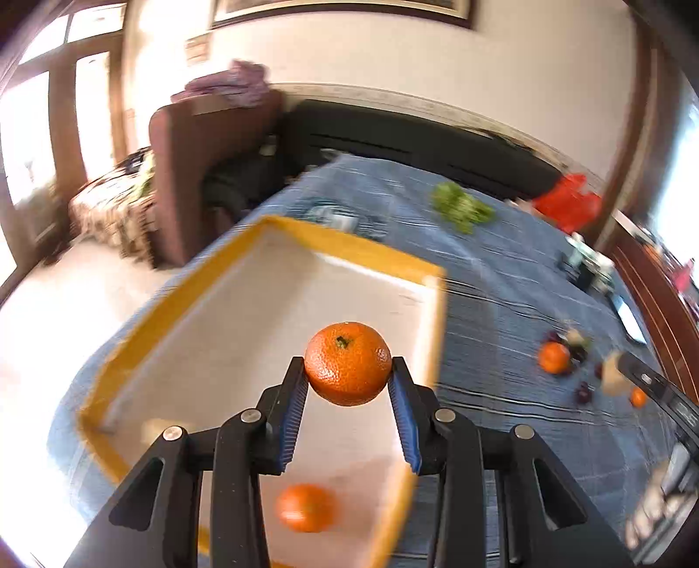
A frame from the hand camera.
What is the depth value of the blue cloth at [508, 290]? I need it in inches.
Close to 13.5 inches.
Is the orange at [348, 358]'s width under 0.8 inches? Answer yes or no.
No
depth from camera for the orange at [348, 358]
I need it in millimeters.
It's 114 millimeters away.
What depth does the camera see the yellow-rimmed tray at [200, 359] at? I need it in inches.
The depth is 8.1 inches.
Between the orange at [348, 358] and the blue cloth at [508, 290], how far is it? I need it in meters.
0.330 meters or so.
